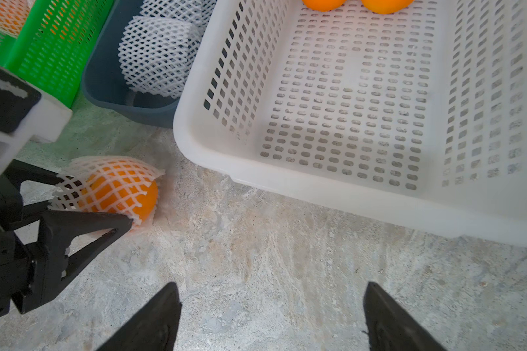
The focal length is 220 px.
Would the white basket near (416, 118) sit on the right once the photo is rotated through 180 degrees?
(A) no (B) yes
(A)

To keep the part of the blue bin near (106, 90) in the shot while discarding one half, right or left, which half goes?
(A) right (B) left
(A)

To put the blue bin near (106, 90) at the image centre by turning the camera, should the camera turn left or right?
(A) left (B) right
(A)

